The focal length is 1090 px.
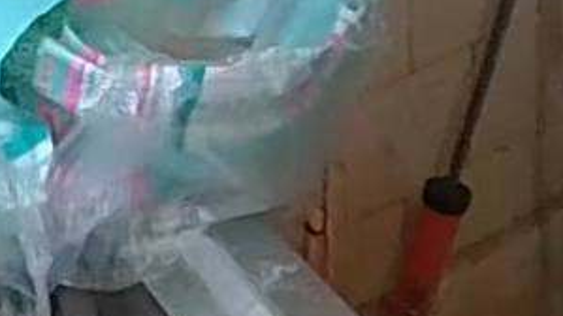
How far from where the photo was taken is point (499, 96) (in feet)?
3.724

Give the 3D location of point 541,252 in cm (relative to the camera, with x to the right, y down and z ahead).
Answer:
(30.7, 11.2, 131.1)

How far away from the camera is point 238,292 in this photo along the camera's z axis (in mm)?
555

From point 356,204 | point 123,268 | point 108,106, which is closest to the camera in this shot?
point 108,106

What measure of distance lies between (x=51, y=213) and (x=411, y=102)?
0.541 metres

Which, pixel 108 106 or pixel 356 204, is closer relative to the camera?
pixel 108 106

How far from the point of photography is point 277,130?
0.578m

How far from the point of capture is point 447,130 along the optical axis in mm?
1055

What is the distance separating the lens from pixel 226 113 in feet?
1.806

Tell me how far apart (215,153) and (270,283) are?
0.072m

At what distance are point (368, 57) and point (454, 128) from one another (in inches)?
18.89

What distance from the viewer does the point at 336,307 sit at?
21.14 inches

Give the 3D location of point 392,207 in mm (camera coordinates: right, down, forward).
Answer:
(111, 50, 1099)

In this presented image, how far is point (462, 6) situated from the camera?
992 millimetres

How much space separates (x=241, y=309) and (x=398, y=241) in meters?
0.558

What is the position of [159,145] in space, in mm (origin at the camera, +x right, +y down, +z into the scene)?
(-61, -6, 541)

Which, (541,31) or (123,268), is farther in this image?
(541,31)

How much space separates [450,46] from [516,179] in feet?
0.767

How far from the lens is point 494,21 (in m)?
0.983

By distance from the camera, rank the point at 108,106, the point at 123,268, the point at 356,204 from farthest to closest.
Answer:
the point at 356,204 → the point at 123,268 → the point at 108,106

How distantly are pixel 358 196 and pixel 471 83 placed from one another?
153 millimetres

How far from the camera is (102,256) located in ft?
1.949
